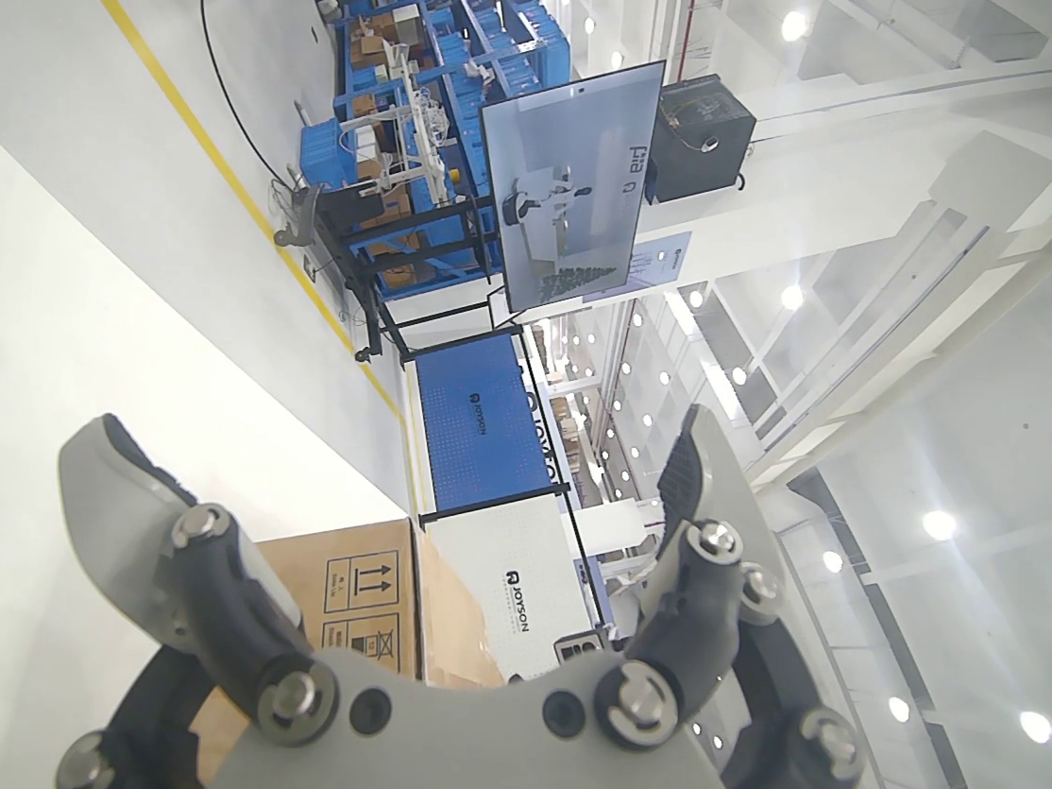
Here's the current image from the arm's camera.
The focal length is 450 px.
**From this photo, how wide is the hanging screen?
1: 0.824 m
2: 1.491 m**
1

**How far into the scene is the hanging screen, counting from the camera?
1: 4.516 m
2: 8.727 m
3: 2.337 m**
3

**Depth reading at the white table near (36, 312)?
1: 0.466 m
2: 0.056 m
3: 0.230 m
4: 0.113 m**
3

